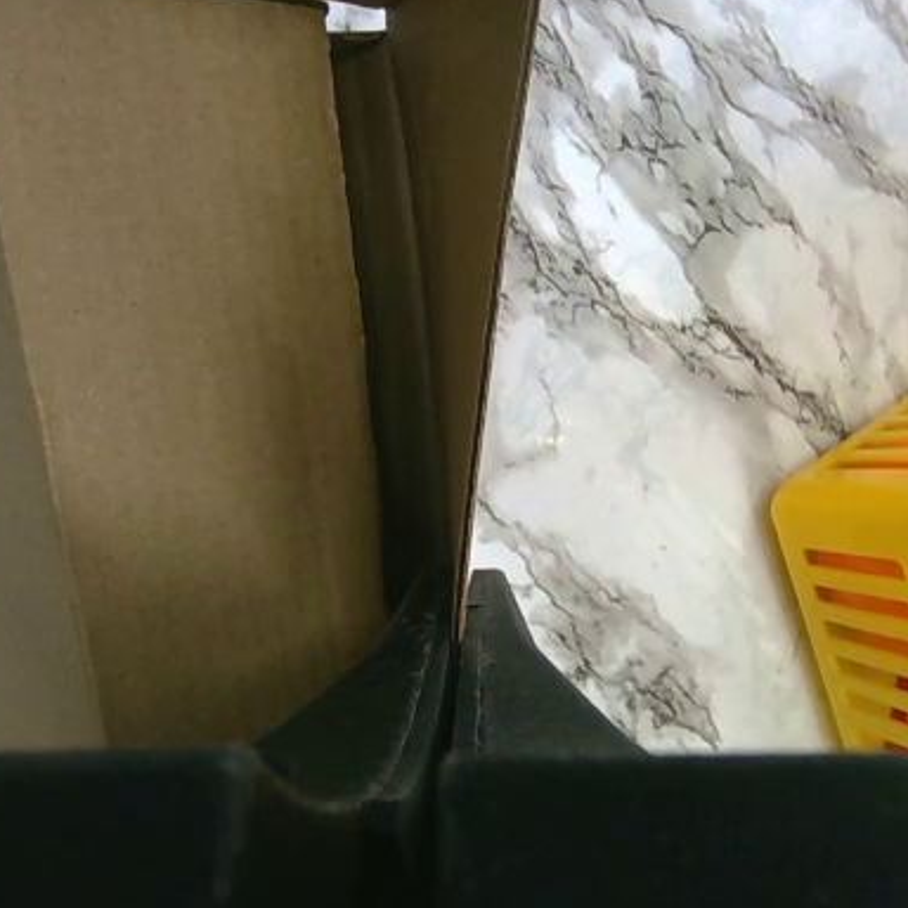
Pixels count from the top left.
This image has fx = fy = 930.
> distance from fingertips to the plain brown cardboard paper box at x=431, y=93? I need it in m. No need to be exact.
0.07 m
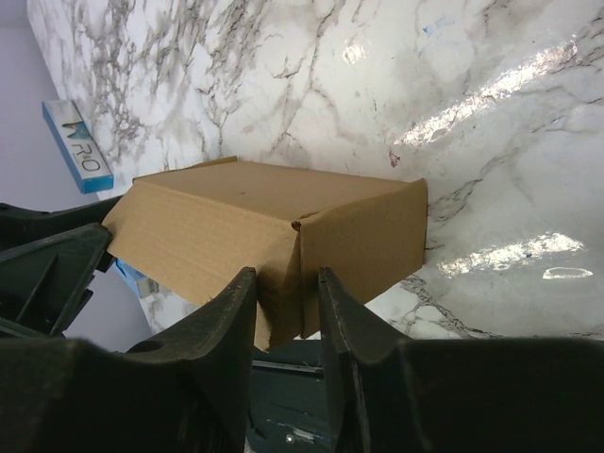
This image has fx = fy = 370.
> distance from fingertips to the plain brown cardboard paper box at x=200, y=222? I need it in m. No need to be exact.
0.06 m
